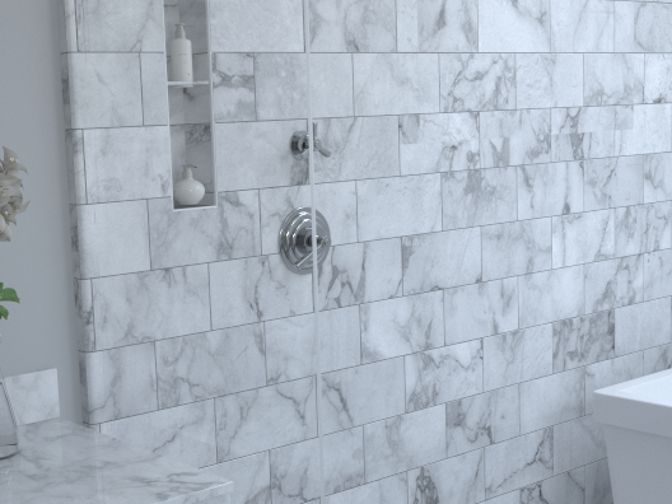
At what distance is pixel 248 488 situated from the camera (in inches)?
173

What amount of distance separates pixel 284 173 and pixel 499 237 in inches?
37.6

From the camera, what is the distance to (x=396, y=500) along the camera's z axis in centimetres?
434

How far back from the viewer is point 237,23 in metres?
5.26

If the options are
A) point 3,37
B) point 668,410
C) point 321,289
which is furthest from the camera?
point 321,289

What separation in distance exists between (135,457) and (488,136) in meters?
3.28

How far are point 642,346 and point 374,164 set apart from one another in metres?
1.39

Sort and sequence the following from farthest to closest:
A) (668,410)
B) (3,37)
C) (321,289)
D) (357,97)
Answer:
(357,97)
(321,289)
(668,410)
(3,37)

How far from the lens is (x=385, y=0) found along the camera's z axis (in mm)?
5265

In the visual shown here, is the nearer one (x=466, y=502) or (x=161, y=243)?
(x=466, y=502)

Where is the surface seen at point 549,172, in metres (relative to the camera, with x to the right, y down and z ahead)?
(0.93, -0.35, 5.10)

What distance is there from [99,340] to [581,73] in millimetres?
3486

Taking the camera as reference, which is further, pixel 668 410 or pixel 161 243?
pixel 161 243

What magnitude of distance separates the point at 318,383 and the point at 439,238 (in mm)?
861

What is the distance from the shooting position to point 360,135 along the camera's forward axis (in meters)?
4.98

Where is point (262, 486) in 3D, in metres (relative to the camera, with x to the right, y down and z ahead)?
(-0.29, 0.92, 4.38)

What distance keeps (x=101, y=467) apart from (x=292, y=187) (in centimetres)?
293

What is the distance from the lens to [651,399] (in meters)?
4.45

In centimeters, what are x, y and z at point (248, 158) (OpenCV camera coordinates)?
(-39, -41, 498)

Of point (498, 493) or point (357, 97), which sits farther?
point (357, 97)

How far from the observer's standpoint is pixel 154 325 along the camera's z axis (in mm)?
4818

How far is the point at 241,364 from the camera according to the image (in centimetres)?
459

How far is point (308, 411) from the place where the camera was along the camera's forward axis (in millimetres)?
4454
